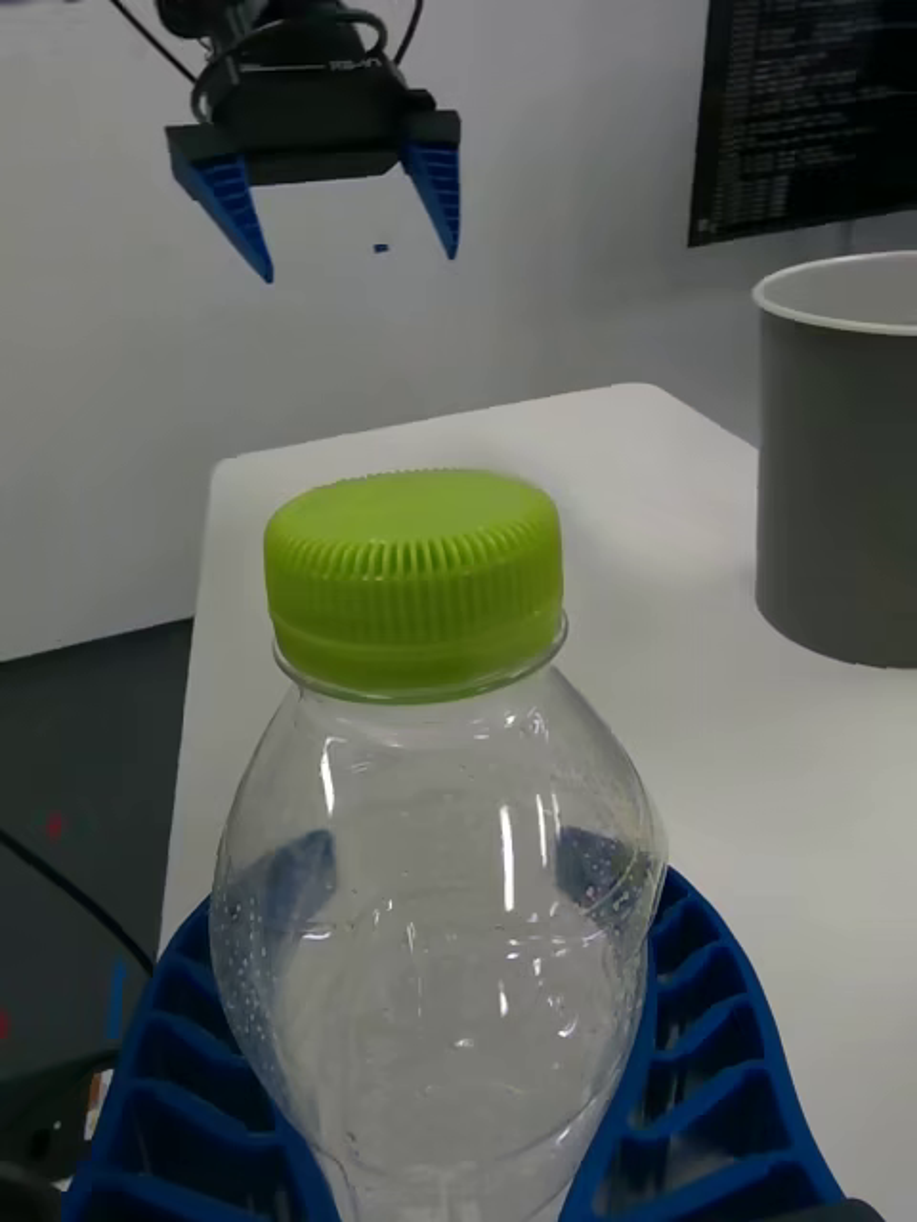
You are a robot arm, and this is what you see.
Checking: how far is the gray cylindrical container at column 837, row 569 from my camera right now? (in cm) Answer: I'd say 48.0 cm.
